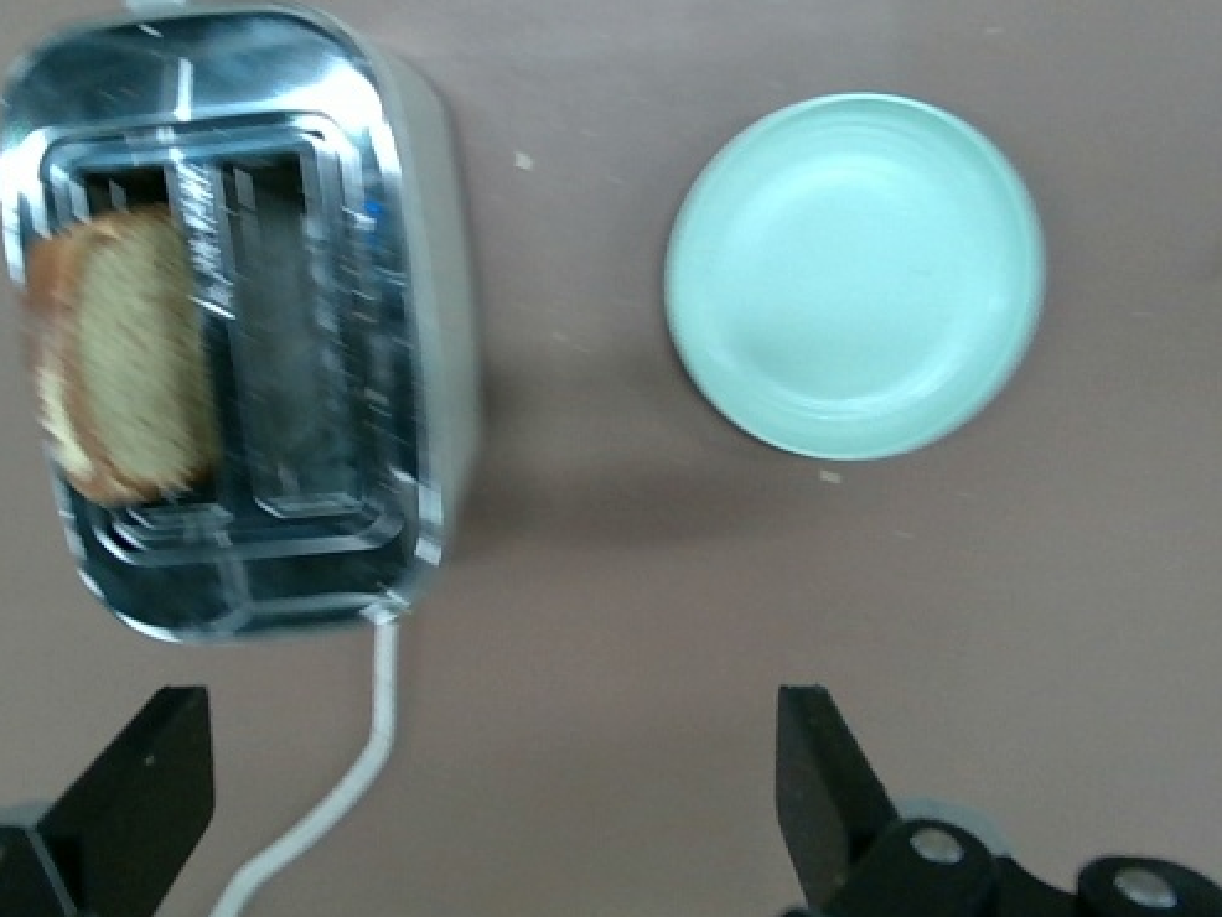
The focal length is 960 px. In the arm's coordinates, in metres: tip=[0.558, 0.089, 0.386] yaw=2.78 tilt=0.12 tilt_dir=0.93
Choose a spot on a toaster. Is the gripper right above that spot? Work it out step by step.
Toaster: at (407, 234)
Where the gripper would land: (562, 313)
Gap right in the image ≈ -0.053 m
Gap up in the image ≈ 0.061 m
Image right, in the arm's axes = (cos(yaw), sin(yaw)) = (cos(2.78), sin(2.78)) = (-0.935, 0.354)
Image up, in the arm's axes = (-sin(yaw), cos(yaw)) = (-0.354, -0.935)
Move = gap right × image right + gap up × image up = -0.053 × (-0.935, 0.354) + 0.061 × (-0.354, -0.935) = (0.028, -0.076) m
New position = tip + move = (0.558, 0.089) + (0.028, -0.076) = (0.586, 0.013) m
Length of the move = √(0.028² + (-0.076)²) = 0.081 m
Lined up (within 0.02 m)? 0.081 ≥ 0.02, so no
